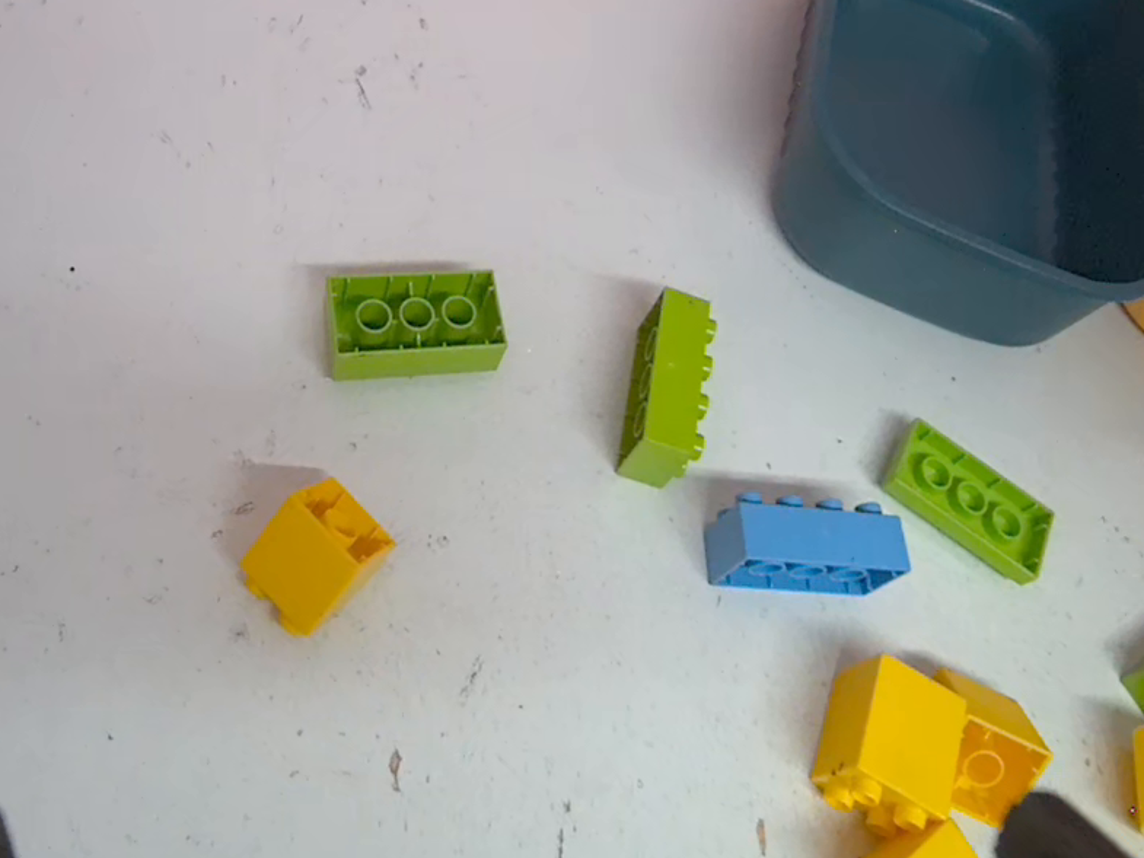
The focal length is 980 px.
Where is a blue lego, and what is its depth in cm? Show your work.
Position in the image: (792, 548)
Opposite edges: (705, 537), (907, 552)
Size in pixels = sqrt((907 - 705)^2 + (552 - 537)^2) = 203 px
Real size ≈ 7.1 cm
Distance = focal length * real size / size in pixels = 980 * 7.1 / 203 = 34.3 cm
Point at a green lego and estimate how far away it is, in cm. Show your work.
Position in the image: (937, 481)
Opposite edges: (897, 454), (1043, 552)
Size in pixels = sqrt((1043 - 897)^2 + (552 - 454)^2) = 176 px
Real size ≈ 6.7 cm
Distance = focal length * real size / size in pixels = 980 * 6.7 / 176 = 37.3 cm
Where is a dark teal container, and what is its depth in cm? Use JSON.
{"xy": [975, 171], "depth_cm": 49.6}
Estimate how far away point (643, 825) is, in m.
0.32
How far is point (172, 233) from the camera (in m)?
0.38
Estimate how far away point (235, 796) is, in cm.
29.3
